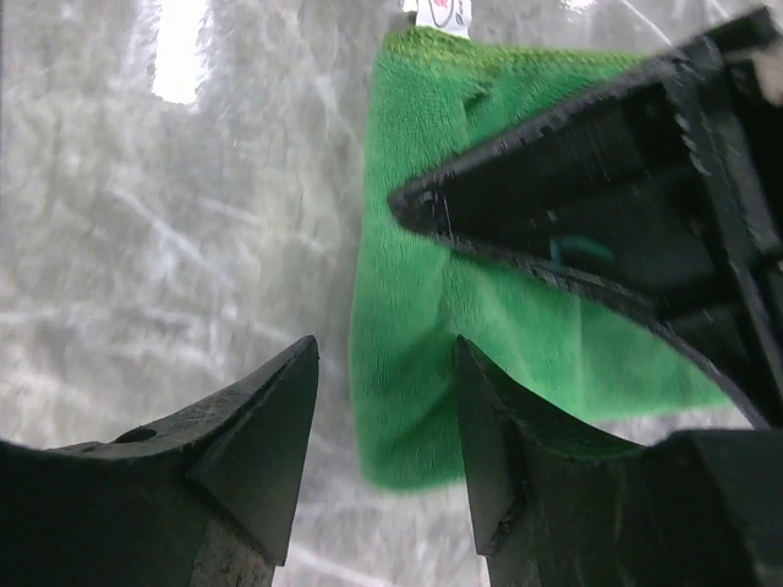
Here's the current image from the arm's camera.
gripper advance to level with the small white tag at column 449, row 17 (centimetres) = 8.9
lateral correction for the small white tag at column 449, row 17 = right
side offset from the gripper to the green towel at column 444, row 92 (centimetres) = right 1.7
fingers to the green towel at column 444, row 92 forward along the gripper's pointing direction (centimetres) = 5.0
